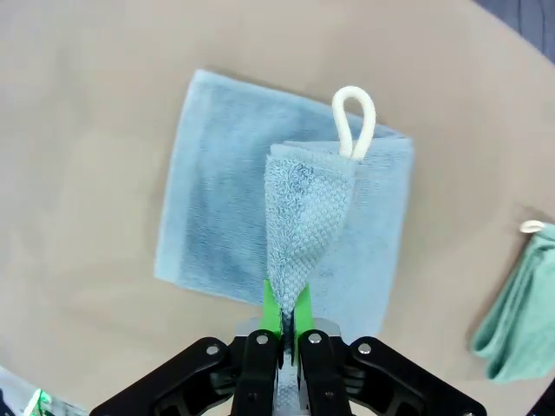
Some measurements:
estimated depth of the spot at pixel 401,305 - 278mm.
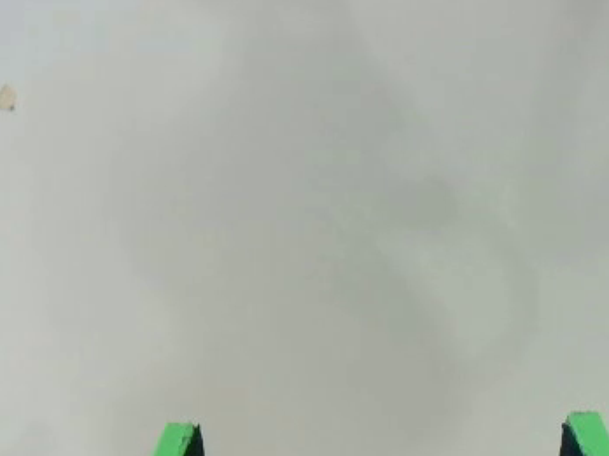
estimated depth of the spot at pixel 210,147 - 350mm.
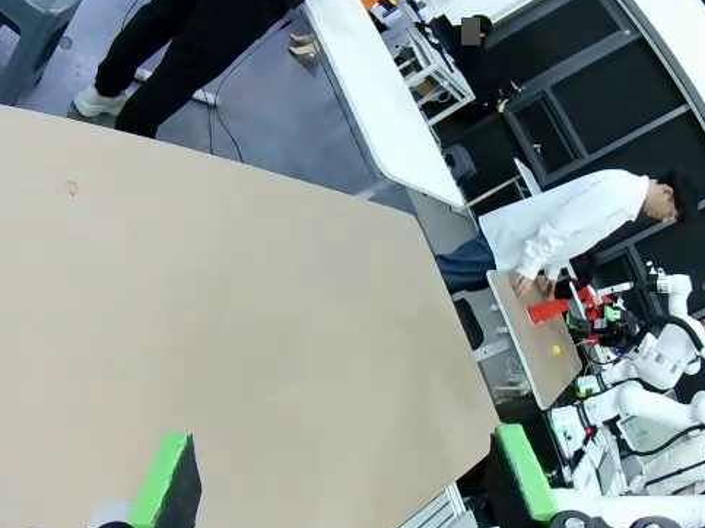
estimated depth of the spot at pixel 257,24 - 1316mm.
